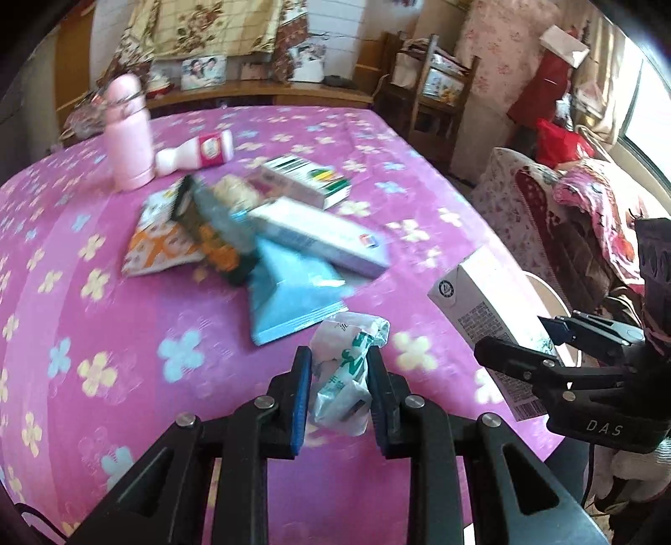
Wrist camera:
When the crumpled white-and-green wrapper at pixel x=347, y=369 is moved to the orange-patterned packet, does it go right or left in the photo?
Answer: left
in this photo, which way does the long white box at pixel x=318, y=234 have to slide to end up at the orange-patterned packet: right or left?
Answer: left
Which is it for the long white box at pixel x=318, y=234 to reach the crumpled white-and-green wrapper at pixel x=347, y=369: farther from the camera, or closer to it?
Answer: closer
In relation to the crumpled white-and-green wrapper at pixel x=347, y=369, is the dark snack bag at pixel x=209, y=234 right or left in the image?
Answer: left
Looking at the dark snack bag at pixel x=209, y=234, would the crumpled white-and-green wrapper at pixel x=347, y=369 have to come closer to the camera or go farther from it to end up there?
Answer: farther
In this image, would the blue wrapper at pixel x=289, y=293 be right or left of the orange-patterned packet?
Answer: right
